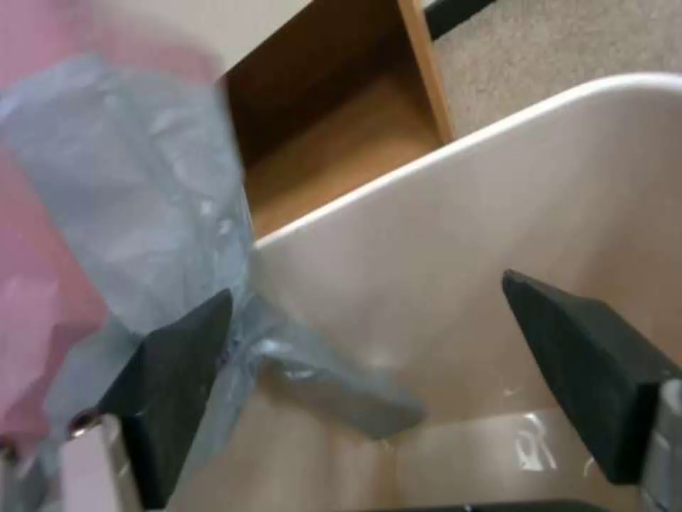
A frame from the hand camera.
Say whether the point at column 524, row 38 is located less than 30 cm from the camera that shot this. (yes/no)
no
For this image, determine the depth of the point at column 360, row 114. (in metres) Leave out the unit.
0.599
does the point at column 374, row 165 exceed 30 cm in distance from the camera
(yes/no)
yes
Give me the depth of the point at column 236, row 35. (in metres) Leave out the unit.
0.362
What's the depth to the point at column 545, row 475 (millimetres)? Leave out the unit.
319
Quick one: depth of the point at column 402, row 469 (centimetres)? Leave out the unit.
38.7
